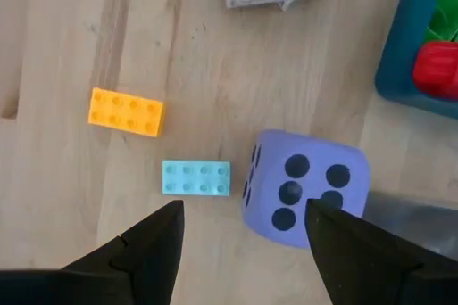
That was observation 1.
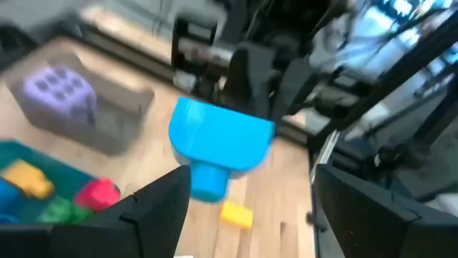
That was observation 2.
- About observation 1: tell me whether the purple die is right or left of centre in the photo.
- Right.
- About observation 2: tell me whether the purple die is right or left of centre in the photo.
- Left.
